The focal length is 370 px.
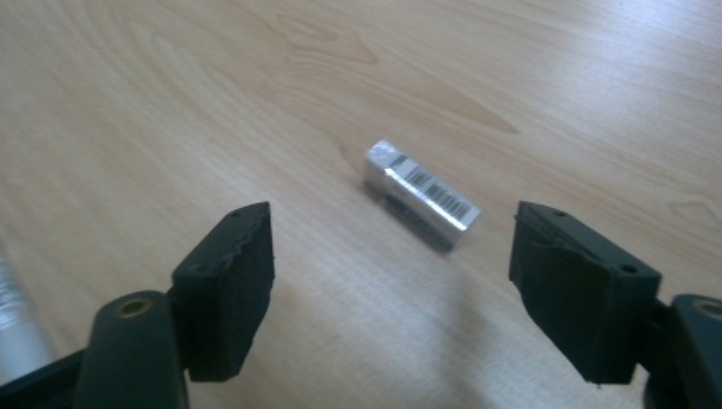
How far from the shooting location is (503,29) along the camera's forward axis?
19.2cm

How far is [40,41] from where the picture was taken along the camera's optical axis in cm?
18.0

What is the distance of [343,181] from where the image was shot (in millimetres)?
147

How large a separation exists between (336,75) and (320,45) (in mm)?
22

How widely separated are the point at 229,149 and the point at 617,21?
21.1 cm

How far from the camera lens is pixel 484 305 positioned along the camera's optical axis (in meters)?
0.126

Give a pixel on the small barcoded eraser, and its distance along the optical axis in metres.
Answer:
(421, 195), 0.127 metres

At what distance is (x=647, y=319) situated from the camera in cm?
6.6

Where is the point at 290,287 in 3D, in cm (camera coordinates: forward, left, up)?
(12.7, 2.4, -2.9)

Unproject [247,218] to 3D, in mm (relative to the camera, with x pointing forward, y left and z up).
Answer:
(87, 27, -4)

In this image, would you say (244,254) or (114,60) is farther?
(114,60)

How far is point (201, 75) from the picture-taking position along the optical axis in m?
0.172

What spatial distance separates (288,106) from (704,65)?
204 millimetres

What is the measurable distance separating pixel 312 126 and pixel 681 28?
20.3 centimetres

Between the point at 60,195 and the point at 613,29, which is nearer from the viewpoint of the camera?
the point at 60,195

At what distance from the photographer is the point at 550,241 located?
81 millimetres

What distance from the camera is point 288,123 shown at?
16.0cm

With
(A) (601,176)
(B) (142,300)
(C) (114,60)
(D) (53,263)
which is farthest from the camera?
(C) (114,60)
